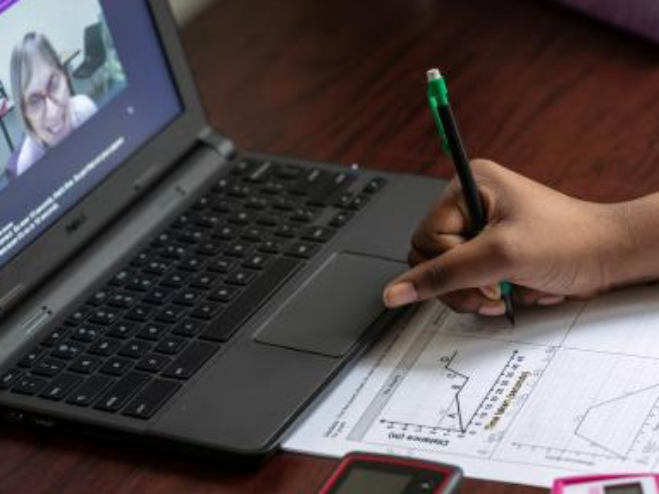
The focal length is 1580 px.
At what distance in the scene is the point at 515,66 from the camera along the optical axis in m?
1.60

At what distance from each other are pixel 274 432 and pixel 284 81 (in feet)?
2.00

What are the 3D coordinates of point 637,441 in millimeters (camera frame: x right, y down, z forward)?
(210, 133, 1076)

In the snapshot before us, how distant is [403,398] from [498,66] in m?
0.54

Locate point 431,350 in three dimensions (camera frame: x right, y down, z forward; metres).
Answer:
(0.08, 0.08, 1.22)

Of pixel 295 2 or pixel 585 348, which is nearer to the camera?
pixel 585 348

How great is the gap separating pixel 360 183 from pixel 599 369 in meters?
0.35

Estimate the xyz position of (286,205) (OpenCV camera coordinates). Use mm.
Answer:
(-38, -37, 1403)

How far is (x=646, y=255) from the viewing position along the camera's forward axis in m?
1.22

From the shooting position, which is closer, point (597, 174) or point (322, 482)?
point (322, 482)

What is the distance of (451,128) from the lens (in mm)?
1191

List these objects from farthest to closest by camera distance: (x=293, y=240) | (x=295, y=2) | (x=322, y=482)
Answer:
1. (x=295, y=2)
2. (x=293, y=240)
3. (x=322, y=482)

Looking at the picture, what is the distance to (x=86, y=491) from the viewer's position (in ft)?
3.79

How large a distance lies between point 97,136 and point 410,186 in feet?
0.91

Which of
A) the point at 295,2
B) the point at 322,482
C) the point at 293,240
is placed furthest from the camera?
the point at 295,2

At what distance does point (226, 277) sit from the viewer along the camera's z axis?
1.32 metres

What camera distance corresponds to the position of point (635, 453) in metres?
1.07

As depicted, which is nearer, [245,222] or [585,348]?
[585,348]

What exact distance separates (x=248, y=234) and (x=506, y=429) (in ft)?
1.15

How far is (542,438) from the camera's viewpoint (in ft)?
3.61

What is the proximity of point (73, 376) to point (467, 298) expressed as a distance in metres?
0.31

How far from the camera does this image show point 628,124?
147cm

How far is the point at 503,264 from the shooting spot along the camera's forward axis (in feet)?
3.90
